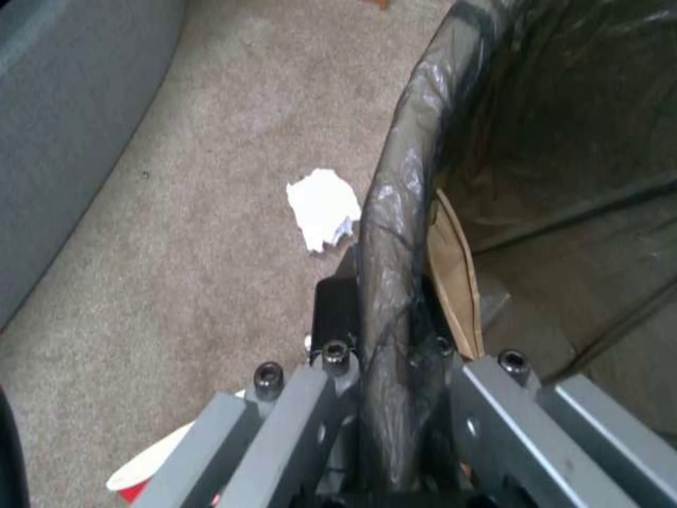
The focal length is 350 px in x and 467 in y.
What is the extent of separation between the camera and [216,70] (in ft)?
2.12

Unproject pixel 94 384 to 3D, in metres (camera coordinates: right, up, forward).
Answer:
(-0.297, -0.116, 0.417)

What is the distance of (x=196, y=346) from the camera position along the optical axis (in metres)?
0.44

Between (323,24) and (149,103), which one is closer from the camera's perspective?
(149,103)

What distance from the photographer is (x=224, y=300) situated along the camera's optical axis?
46.7 cm

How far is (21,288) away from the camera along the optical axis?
0.43 metres

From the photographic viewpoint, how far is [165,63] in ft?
2.00

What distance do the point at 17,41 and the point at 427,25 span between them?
2.299ft

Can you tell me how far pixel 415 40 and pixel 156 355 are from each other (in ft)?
2.16

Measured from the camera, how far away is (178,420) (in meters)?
0.41

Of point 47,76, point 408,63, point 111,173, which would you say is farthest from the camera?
point 408,63

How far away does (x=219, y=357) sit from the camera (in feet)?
1.44

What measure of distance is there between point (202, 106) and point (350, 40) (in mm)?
317

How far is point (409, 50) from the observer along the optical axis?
0.71 meters

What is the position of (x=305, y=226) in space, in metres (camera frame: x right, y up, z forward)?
(-0.048, 0.033, 0.501)

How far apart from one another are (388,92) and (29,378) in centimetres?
62.3

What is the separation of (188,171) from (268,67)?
0.23 m

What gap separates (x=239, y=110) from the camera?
60.7 centimetres

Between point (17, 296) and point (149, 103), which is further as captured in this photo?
point (149, 103)

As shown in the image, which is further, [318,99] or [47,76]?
[318,99]

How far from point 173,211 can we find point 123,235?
7.2 cm

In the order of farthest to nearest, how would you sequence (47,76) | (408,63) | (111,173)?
(408,63), (111,173), (47,76)

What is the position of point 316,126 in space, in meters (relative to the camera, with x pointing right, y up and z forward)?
(-0.036, 0.170, 0.599)
